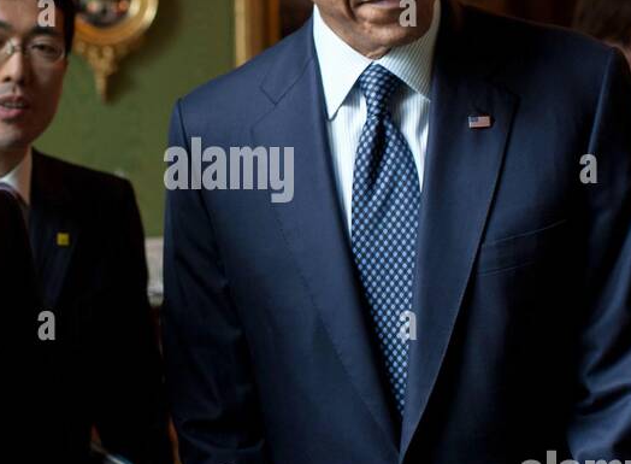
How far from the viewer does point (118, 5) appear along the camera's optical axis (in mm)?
7513

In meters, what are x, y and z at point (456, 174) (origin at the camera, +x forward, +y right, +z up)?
(1.94, 0.19, 0.08)

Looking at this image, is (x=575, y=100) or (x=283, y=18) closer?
(x=575, y=100)

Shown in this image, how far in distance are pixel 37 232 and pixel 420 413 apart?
1169mm

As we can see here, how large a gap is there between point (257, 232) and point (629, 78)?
584mm

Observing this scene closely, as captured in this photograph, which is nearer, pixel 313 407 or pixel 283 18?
pixel 313 407

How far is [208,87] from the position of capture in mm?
2132

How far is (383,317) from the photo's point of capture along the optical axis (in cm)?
196

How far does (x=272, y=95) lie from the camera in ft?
6.71

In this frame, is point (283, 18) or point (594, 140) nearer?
point (594, 140)

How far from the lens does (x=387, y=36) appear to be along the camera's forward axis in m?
1.91

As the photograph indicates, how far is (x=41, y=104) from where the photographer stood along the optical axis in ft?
9.18

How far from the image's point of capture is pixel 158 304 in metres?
6.64

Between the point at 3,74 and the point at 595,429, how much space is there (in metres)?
1.43

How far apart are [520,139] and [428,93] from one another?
15 cm

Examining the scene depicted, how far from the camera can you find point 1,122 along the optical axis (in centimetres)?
278

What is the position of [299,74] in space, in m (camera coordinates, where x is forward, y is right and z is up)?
(2.04, -0.02, 0.23)

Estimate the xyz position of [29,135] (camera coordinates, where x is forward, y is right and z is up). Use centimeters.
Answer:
(282, -59, 20)

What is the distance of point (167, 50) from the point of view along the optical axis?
7.67 metres

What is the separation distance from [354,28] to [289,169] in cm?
22

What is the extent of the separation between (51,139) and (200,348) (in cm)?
563
